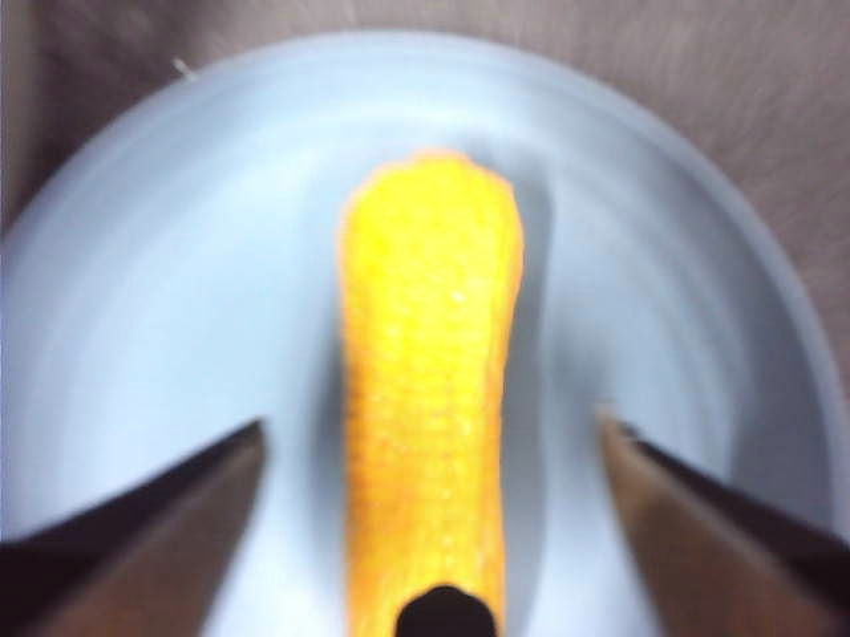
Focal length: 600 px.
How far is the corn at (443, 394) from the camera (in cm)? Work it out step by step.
Actual size ≈ 3.2 cm
Opposite edges: (347, 394), (501, 394)
Size in pixels = 501 - 347 = 154 px
Distance from the camera = focal length × actual size / size in pixels = 600 × 3.2 / 154 = 12.5 cm
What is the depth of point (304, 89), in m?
0.15
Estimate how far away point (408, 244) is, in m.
0.12
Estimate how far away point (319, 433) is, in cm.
15.3
